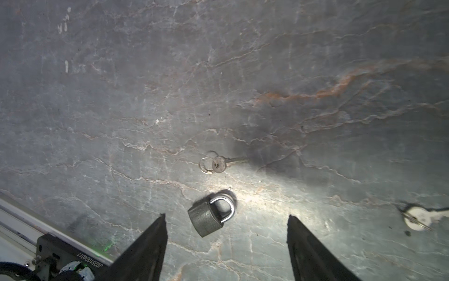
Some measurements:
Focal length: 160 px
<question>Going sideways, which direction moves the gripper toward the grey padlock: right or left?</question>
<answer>Left.</answer>
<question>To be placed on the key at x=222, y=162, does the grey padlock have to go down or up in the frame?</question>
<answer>Up.</answer>
